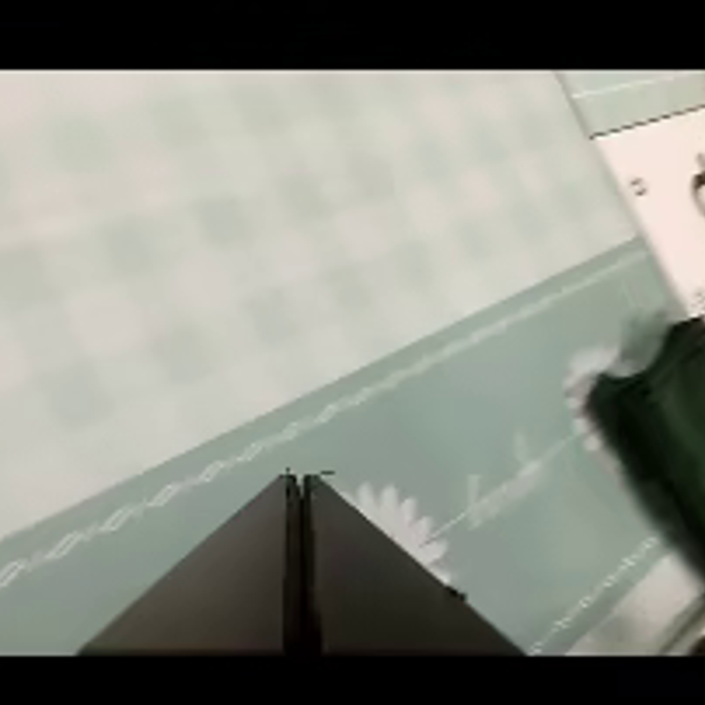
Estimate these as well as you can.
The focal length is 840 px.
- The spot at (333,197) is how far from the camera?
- Approximately 651 mm.
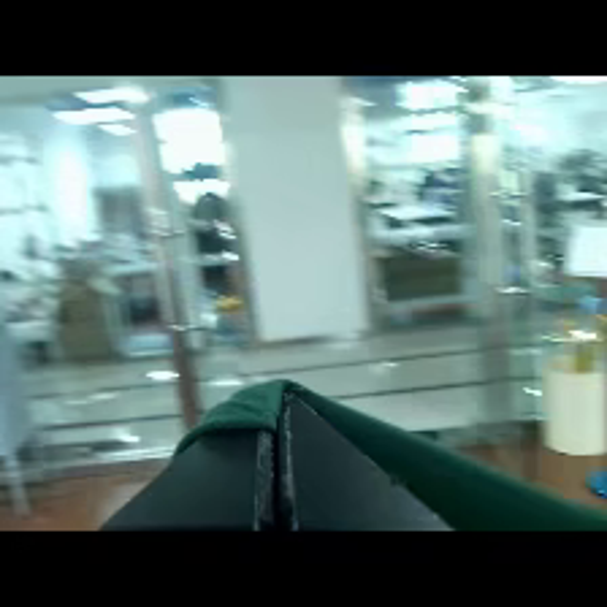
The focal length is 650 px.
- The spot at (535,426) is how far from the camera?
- Approximately 3226 mm.
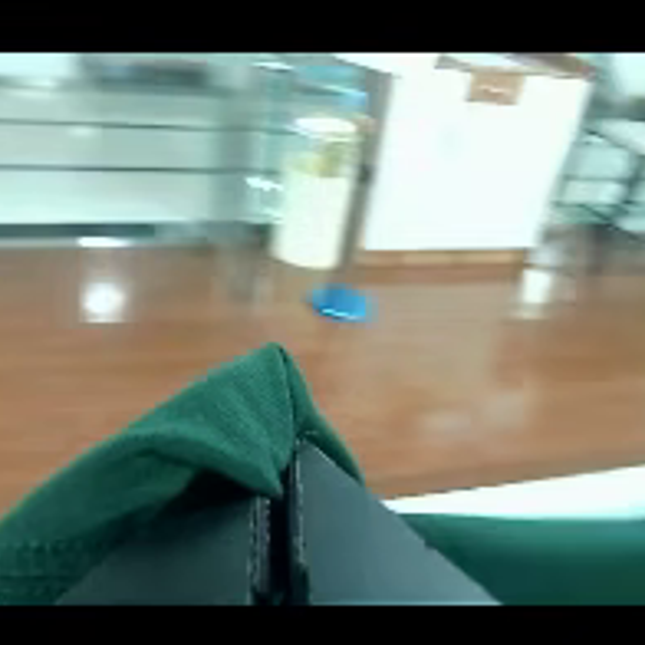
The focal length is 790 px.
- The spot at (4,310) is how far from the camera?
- Approximately 2599 mm.
